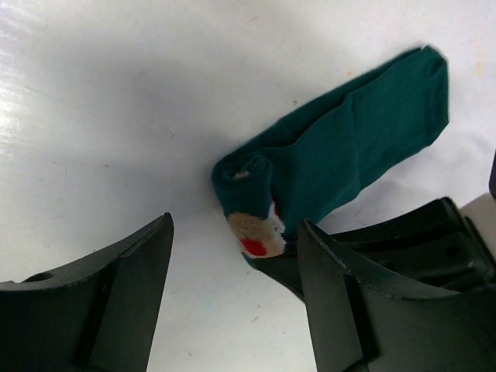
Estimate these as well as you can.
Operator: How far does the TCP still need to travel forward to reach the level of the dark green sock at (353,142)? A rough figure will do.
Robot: 8 centimetres
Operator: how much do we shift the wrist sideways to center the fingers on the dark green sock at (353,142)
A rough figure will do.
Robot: right: 8 centimetres
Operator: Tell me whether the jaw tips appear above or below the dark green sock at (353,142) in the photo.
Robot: below
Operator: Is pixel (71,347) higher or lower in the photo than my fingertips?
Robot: lower
